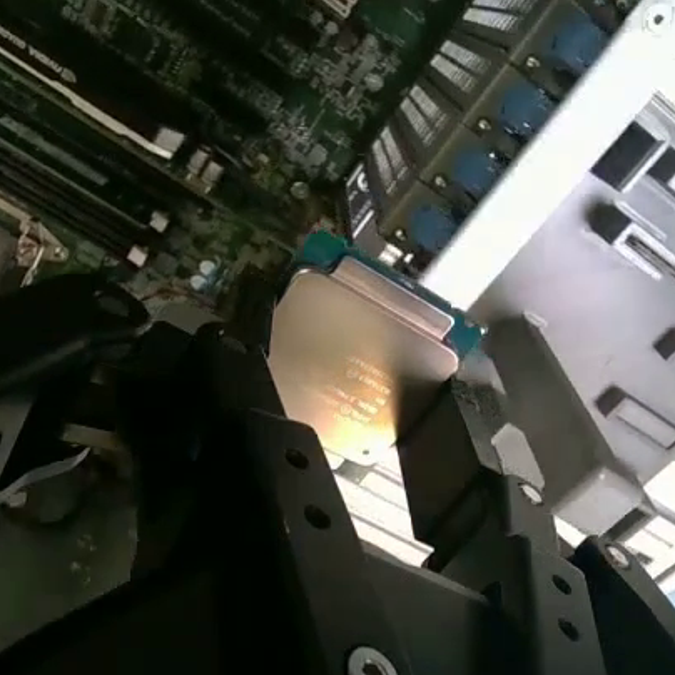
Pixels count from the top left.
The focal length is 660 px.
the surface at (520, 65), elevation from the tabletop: 12 cm
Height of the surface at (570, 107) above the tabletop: 16 cm
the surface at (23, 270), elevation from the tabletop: 0 cm
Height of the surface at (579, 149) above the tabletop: 17 cm
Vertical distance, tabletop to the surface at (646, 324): 0 cm
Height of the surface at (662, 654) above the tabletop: 27 cm
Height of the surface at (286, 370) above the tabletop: 20 cm
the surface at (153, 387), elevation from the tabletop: 23 cm
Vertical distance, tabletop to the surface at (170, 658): 28 cm
